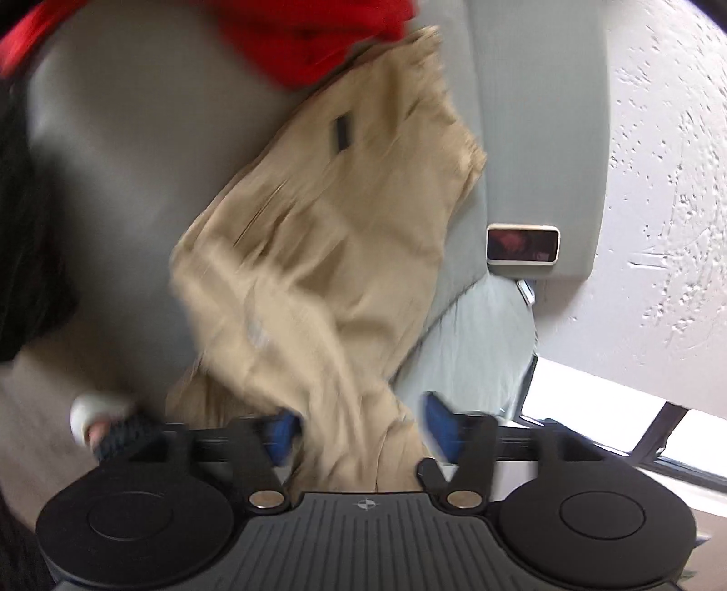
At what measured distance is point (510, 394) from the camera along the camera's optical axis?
64.2 cm

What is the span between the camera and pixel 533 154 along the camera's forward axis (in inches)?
20.00

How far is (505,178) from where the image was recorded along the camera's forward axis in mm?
549

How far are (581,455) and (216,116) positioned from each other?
0.746 ft

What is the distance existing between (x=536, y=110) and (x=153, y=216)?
1.991 ft

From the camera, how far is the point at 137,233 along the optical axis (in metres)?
0.144

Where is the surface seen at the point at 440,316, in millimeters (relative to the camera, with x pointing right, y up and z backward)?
(113, 9, -515)

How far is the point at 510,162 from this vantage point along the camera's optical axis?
0.529 m

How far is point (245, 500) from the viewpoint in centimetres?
6.0

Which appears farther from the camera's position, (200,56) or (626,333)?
(626,333)

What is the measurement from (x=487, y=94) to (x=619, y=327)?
0.674 meters

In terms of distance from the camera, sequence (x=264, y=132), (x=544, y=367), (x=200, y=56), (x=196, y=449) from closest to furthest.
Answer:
(x=196, y=449)
(x=200, y=56)
(x=264, y=132)
(x=544, y=367)

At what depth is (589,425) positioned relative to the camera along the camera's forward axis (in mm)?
1078

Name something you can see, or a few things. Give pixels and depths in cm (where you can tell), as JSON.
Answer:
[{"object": "shoe", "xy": [97, 411]}, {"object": "white wall", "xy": [658, 159]}, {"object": "grey sofa seat", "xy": [150, 172], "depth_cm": 13.7}, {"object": "window", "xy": [613, 409]}]

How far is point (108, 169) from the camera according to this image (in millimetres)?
118

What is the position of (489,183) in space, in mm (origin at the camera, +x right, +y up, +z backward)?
(228, 258, -564)

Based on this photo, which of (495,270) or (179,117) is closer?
(179,117)

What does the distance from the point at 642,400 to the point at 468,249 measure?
0.922 m
